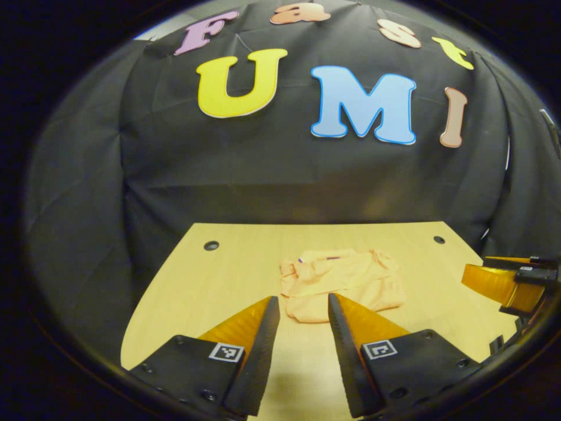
1. distance camera the light wooden table at (x=231, y=281)
Reply in plain English.
Its depth is about 53.6 cm.
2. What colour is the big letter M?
Light blue
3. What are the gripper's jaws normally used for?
Grasping and holding objects
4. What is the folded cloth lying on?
It is lying on a light wooden table.
